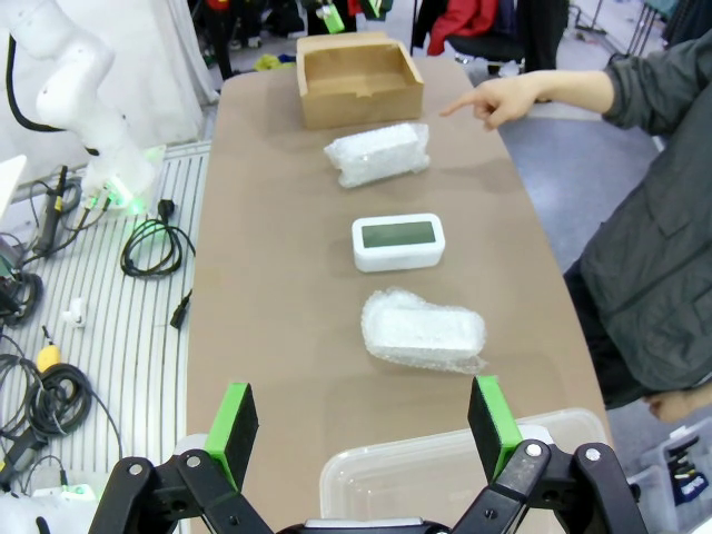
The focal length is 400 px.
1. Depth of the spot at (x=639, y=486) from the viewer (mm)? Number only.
1053
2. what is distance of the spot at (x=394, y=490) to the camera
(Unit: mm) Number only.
461
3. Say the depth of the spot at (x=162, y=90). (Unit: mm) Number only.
1719
